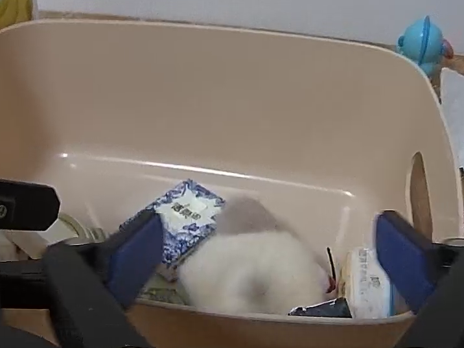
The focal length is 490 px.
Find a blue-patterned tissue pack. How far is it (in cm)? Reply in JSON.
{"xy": [184, 220], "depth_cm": 29.4}
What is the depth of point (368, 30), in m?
0.583
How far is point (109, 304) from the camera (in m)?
0.071
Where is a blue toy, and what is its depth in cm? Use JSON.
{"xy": [424, 41], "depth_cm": 47.4}
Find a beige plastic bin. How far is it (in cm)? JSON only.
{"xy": [216, 67], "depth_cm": 32.3}
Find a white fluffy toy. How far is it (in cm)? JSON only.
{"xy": [249, 268], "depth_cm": 23.8}
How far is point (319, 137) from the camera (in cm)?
33.8
